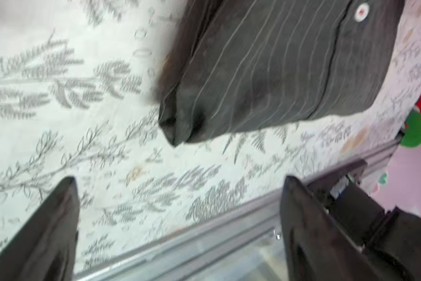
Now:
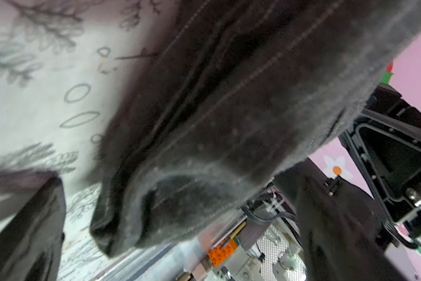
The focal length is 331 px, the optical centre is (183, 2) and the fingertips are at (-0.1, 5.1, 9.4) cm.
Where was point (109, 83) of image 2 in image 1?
[155, 34]
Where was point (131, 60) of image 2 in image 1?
[165, 22]
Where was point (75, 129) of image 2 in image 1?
[140, 59]
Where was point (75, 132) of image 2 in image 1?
[140, 61]
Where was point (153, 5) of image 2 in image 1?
out of view
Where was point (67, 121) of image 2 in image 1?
[136, 51]
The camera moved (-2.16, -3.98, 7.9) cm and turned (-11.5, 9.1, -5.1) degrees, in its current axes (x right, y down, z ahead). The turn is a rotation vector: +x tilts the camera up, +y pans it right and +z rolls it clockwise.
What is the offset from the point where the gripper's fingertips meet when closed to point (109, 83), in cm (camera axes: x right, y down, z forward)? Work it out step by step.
In image 1: (155, 34)
Lens distortion: small
Corrected for the turn = (155, 34) rotated by (11.5, -9.1, 5.1) degrees = (101, -38)
Parallax in y = -38 − 83 = -121 px
Pixels from centre = -38 − 2 = -40 px
Depth = (focal length × move down − pixels from centre × move ahead) ÷ parallax = (331 × (-3.98) − (-40) × 7.9) ÷ (-121) = (-1317.38 − (-316)) ÷ (-121) = -1001.38 ÷ (-121) = 8.3 cm
Right of the camera = (x − centre x) × depth ÷ focal length = (109 − 183) × 8.3 ÷ 331 = -1.9 cm
Down from the camera = (y − centre y) × depth ÷ focal length = (83 − 2) × 8.3 ÷ 331 = 2.0 cm
Offset = (right, down, depth) − fingertips = (-1.9, 2.0, 8.3) − (-0.1, 5.1, 9.4) = (-1.8, -3.1, -1.1) cm
If I closed now, would that point be between the fingertips? no
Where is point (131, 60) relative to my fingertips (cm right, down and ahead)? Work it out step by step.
In image 1: (165, 22)
Lens distortion: small
Corrected for the turn = (165, 22) rotated by (11.5, -9.1, 5.1) degrees = (112, -49)
Parallax in y = -49 − 60 = -109 px
Pixels from centre = -49 − 2 = -51 px
Depth = (focal length × move down − pixels from centre × move ahead) ÷ parallax = (331 × (-3.98) − (-51) × 7.9) ÷ (-109) = (-1317.38 − (-402.9)) ÷ (-109) = -914.48 ÷ (-109) = 8.4 cm
Right of the camera = (x − centre x) × depth ÷ focal length = (131 − 183) × 8.4 ÷ 331 = -1.3 cm
Down from the camera = (y − centre y) × depth ÷ focal length = (60 − 2) × 8.4 ÷ 331 = 1.5 cm
Offset = (right, down, depth) − fingertips = (-1.3, 1.5, 8.4) − (-0.1, 5.1, 9.4) = (-1.2, -3.6, -1.0) cm
If I closed now, would that point be between the fingertips? no
